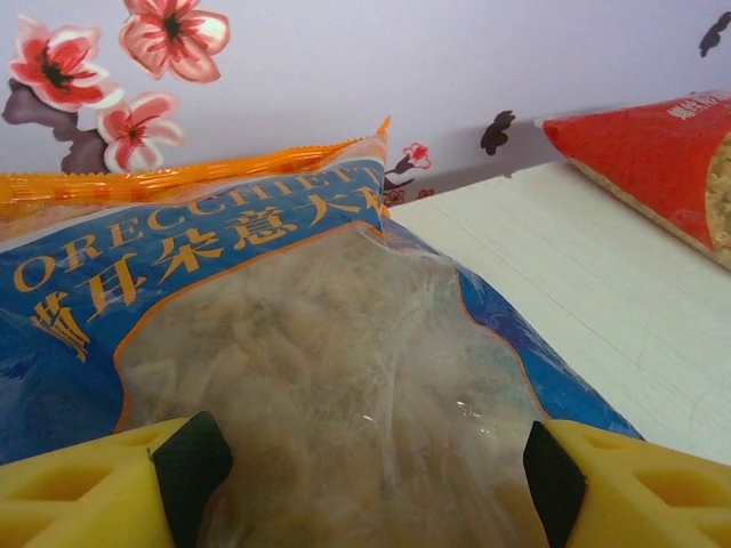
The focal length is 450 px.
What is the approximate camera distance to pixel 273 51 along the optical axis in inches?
10.96

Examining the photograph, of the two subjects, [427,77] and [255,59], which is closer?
[255,59]

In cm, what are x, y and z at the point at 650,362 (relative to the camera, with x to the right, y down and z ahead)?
(11.7, 3.6, 18.2)

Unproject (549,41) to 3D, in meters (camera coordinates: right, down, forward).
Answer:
(0.153, -0.192, 0.368)

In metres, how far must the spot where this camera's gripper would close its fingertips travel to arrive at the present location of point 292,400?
0.018

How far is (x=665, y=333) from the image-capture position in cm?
19.6

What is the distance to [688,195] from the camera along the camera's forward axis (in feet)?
0.808

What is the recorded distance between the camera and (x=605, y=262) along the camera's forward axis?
0.232 m

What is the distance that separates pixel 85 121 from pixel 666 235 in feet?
1.122

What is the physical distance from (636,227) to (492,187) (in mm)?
86

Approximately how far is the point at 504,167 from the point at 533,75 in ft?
0.283

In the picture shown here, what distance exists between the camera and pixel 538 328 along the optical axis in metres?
0.190

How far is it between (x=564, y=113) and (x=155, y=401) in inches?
17.49

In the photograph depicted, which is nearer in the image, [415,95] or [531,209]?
[531,209]

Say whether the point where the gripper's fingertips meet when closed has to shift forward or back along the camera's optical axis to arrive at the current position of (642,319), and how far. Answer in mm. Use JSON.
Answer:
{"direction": "forward", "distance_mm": 107}

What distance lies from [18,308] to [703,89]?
645 millimetres

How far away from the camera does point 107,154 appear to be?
27.2 centimetres

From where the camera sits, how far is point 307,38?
283 millimetres

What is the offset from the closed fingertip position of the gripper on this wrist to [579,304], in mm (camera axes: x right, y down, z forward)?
(97, -16, 109)

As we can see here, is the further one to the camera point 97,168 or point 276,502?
point 97,168

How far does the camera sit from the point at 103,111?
0.843ft

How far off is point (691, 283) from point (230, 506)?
24.0 centimetres

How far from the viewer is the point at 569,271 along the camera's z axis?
0.222 metres

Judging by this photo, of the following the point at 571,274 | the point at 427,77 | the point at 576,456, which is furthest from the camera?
the point at 427,77

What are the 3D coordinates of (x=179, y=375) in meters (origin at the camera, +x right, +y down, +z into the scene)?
(-0.042, 0.023, 0.102)

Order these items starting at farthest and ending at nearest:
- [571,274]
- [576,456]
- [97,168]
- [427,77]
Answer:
1. [427,77]
2. [97,168]
3. [571,274]
4. [576,456]

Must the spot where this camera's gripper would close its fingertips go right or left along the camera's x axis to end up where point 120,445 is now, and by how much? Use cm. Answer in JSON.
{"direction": "left", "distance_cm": 4.3}
